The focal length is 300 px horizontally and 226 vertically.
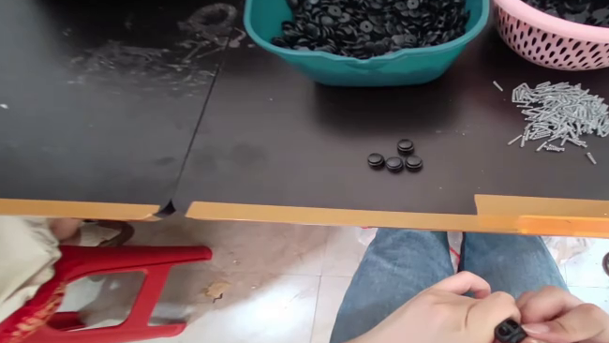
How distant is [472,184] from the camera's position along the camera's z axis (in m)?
0.26

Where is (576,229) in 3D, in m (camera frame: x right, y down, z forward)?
(0.237, 0.065, 0.200)

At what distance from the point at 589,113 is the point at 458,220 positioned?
20.1 cm

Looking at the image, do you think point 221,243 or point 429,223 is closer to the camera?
point 429,223

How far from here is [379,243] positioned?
46.3 cm

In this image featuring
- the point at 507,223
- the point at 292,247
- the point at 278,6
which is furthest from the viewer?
the point at 292,247

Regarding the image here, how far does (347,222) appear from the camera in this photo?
0.28 meters

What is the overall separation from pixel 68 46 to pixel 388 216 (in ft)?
1.61

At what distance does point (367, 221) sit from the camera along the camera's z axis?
27.6 centimetres

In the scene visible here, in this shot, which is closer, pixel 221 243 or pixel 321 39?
pixel 321 39

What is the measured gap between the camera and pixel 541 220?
0.21m

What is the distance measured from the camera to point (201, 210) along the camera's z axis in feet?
1.12

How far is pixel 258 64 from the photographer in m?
0.41

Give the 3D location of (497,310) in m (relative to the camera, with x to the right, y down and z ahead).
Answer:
(0.103, 0.104, 0.131)

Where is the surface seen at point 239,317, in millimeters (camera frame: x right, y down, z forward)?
(-217, 655, 1046)

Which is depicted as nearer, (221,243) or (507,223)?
(507,223)

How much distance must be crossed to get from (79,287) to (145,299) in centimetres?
47.4

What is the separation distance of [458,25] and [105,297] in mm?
1533

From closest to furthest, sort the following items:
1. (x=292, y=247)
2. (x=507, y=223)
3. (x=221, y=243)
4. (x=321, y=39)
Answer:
1. (x=507, y=223)
2. (x=321, y=39)
3. (x=292, y=247)
4. (x=221, y=243)

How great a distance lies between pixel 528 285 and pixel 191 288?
113.3 centimetres

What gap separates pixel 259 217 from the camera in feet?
1.05

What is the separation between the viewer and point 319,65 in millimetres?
306

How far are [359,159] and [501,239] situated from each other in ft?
1.02
